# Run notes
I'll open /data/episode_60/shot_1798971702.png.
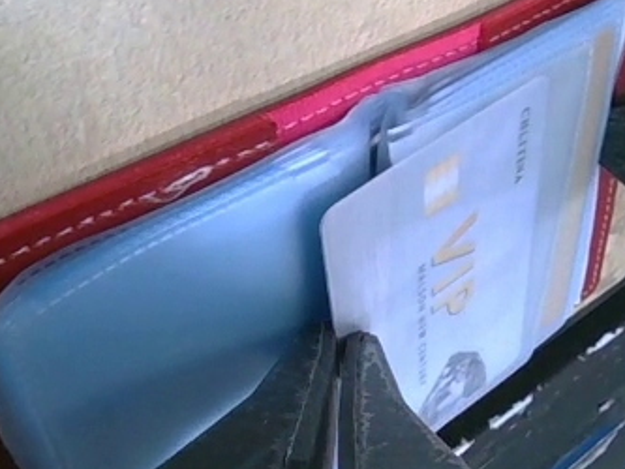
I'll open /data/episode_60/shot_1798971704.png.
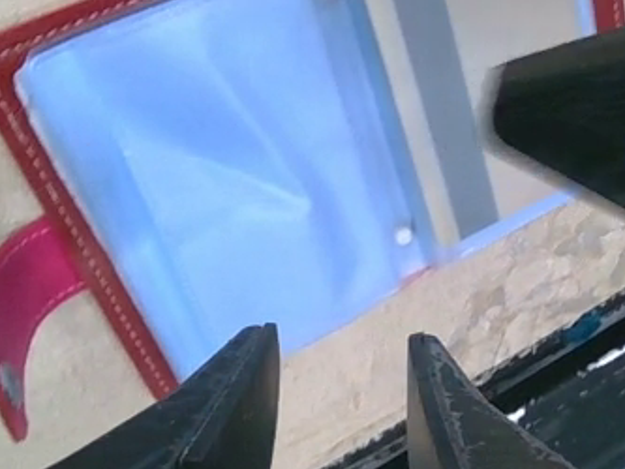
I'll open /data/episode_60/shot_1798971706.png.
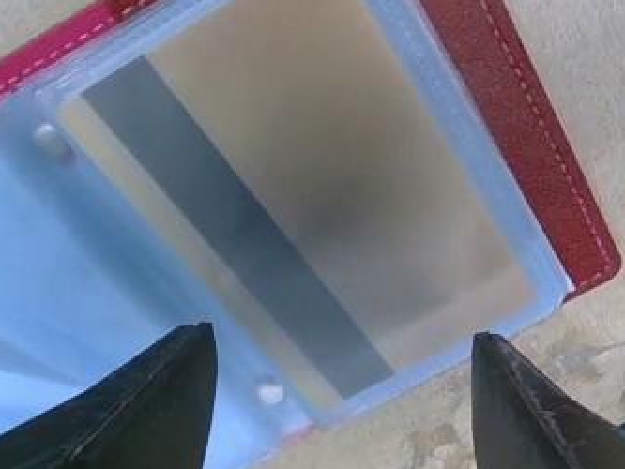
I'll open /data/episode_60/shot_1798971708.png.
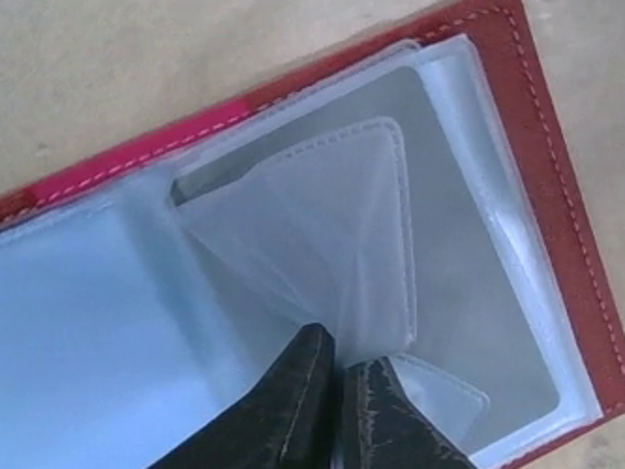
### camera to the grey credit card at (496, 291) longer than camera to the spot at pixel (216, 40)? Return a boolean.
True

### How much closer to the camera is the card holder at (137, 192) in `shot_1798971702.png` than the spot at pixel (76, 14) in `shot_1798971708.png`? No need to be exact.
3 cm

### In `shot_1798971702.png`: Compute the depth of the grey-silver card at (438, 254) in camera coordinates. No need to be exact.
Approximately 16 cm

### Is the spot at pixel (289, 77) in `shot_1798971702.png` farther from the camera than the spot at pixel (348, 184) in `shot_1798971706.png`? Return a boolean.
False

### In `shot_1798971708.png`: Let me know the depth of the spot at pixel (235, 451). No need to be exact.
Approximately 9 cm

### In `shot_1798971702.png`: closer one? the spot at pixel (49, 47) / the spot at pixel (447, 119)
The spot at pixel (49, 47)

